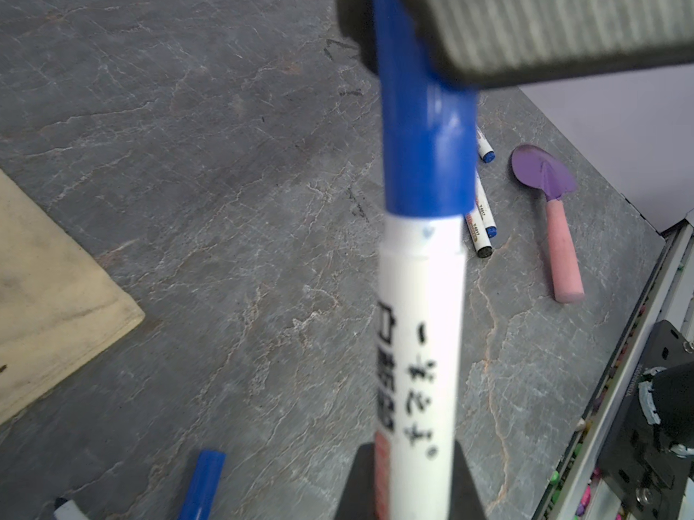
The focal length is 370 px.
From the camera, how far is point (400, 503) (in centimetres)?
5.8

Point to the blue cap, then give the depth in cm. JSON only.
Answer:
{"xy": [427, 150], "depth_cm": 4.4}

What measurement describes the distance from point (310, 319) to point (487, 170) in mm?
256

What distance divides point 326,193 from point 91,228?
0.156 m

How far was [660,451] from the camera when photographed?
0.891ft

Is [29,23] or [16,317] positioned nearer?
[16,317]

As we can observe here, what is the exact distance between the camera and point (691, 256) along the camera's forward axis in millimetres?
433

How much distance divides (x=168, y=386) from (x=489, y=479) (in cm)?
20.9

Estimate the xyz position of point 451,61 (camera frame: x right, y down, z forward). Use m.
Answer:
(0.012, -0.020, 0.039)

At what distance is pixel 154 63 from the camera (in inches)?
12.95

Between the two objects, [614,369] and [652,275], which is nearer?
[614,369]

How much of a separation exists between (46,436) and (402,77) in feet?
0.790

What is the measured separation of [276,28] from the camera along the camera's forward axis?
396mm

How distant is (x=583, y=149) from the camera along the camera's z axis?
0.491 m

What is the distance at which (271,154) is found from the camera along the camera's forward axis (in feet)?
1.046

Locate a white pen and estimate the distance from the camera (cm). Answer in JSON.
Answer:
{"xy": [422, 342], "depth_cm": 5.0}

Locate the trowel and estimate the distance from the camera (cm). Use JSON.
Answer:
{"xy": [561, 240], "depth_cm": 33.4}

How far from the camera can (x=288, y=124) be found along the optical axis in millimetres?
339

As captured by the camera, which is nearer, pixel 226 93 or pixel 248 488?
pixel 248 488

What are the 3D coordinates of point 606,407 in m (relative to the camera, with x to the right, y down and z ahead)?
(0.224, 0.119, 0.290)
